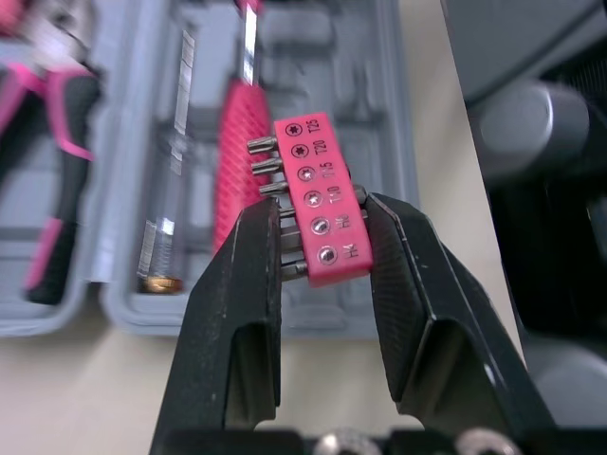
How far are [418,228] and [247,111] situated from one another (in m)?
0.12

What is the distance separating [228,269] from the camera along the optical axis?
2.64 inches

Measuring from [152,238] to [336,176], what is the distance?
0.322 feet

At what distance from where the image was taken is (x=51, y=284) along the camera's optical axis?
149 mm

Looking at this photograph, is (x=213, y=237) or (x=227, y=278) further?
(x=213, y=237)

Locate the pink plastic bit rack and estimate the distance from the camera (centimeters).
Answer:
(321,195), 9.6 centimeters

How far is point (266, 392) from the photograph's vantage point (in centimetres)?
6.7

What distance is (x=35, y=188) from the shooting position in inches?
6.71

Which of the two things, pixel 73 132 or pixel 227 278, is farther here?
pixel 73 132

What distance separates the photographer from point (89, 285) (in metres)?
0.16

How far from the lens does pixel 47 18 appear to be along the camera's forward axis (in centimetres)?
19.5

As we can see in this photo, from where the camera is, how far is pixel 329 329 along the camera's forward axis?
0.473 feet

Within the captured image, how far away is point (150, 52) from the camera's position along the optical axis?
7.78 inches

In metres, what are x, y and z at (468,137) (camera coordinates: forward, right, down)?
(0.200, 0.090, -0.048)

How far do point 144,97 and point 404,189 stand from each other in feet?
0.45

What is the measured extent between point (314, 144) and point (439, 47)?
0.553 feet

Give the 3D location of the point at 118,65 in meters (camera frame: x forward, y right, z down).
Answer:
(0.194, -0.098, -0.085)

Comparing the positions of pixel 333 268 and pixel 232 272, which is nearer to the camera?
pixel 232 272
